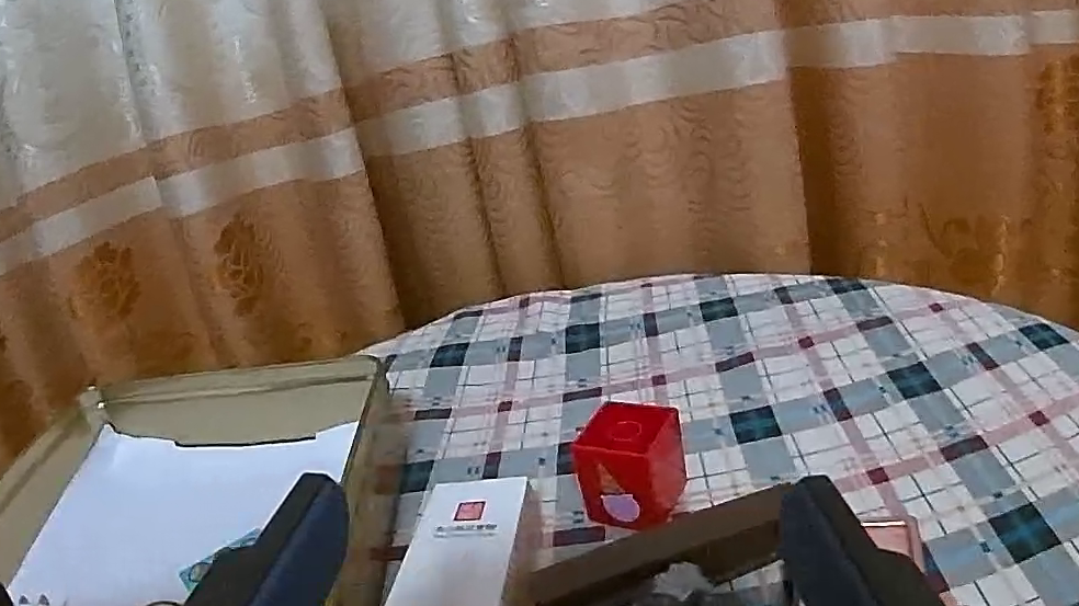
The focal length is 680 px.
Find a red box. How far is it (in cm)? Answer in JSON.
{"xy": [628, 447], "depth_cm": 24.5}
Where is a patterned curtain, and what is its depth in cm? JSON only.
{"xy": [555, 42], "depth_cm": 43.6}
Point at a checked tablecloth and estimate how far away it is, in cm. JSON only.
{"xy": [1048, 480], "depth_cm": 20.7}
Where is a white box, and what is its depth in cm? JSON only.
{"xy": [462, 568], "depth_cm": 21.7}
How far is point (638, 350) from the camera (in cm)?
38.1
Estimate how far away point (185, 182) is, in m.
0.473
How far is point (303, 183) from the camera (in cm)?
52.2
